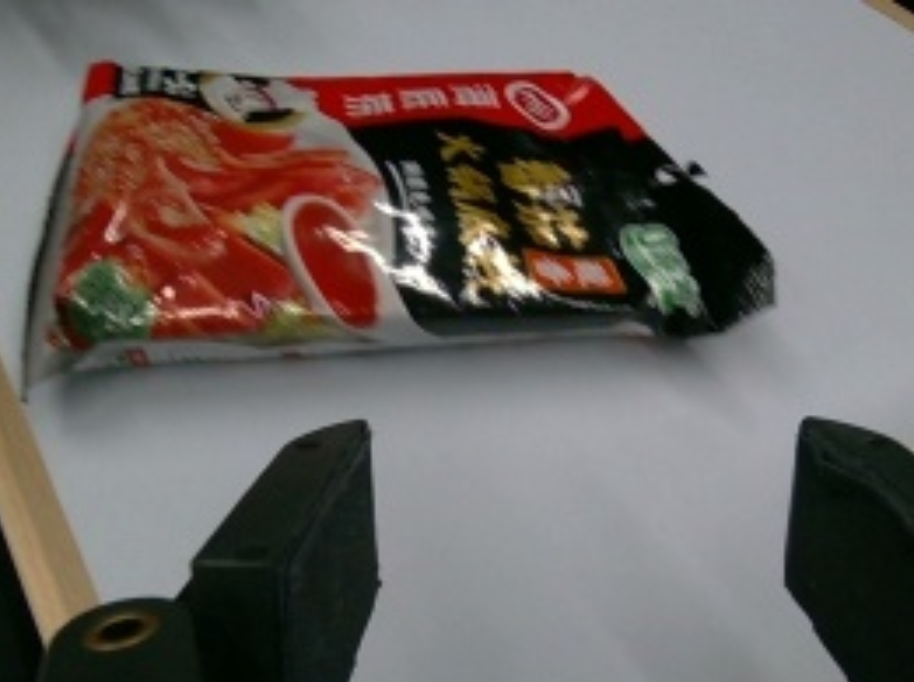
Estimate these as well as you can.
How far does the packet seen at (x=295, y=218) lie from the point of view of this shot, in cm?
about 24 cm

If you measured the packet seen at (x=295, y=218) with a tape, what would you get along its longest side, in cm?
about 22 cm

